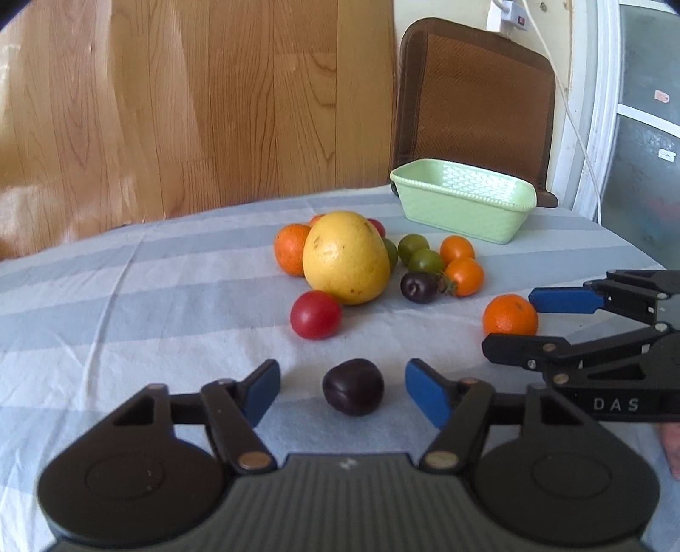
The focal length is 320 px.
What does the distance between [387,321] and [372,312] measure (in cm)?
1.3

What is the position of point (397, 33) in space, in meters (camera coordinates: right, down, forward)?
(0.073, -0.384, 0.351)

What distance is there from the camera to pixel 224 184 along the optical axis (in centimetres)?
41.6

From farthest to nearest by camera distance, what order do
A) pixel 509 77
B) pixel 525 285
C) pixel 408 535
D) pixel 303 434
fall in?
pixel 509 77 → pixel 525 285 → pixel 303 434 → pixel 408 535

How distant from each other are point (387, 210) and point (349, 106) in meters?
0.172

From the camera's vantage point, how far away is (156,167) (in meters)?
0.369

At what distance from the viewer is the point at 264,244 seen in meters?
0.299

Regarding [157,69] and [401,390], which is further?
[157,69]

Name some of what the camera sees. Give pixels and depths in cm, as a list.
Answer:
- plum (352, 392): 13.7 cm

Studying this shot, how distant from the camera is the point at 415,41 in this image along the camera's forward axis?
1.123ft

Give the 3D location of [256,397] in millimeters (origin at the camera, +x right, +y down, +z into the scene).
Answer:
(-34, 40, 111)

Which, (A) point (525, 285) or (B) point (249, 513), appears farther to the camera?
(A) point (525, 285)

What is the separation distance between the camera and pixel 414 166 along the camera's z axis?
413mm

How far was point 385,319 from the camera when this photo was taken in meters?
0.208

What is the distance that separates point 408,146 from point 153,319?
1.404ft

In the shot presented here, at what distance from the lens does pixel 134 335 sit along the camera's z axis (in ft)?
0.600

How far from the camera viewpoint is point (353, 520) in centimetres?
4.3

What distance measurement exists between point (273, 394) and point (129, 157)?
42.6 cm
